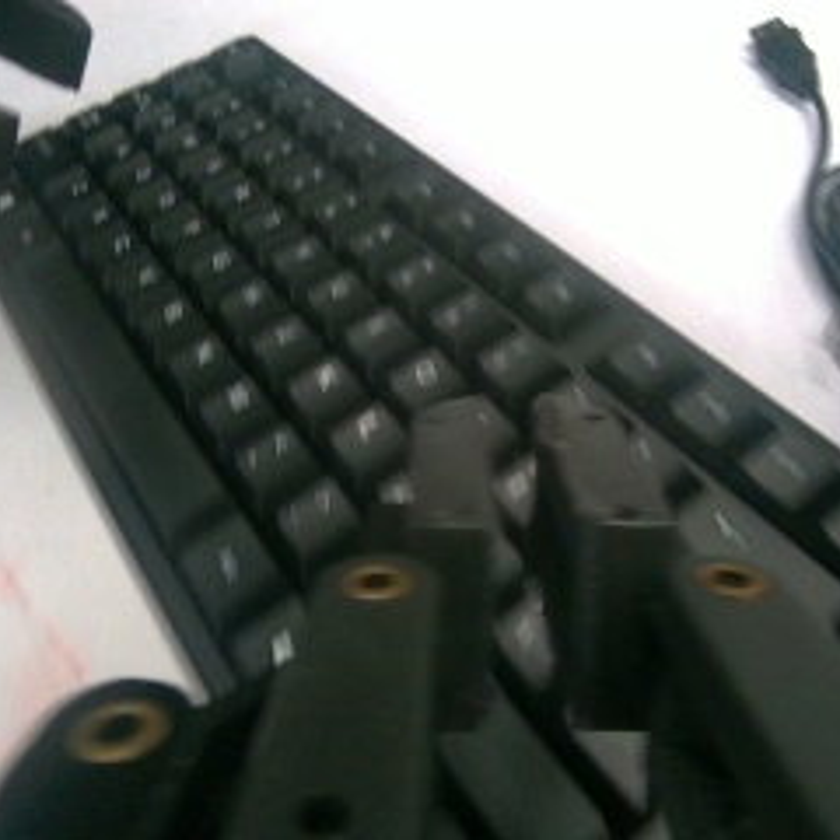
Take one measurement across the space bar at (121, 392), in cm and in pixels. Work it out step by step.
Physical size ~ 1.6 cm
Opposite edges: (92, 411), (148, 376)
Apparent size = sqrt((148 - 92)**2 + (411 - 376)**2) = 66 px
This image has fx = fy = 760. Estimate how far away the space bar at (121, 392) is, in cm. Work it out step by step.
Distance = focal length * physical size / apparent size = 760 * 1.6 / 66 = 18.4 cm
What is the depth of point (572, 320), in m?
0.18
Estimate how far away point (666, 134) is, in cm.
26.0
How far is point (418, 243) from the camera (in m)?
0.20
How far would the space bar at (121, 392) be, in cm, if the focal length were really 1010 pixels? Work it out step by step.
Distance = focal length * physical size / apparent size = 1010 * 1.6 / 66 = 24.5 cm
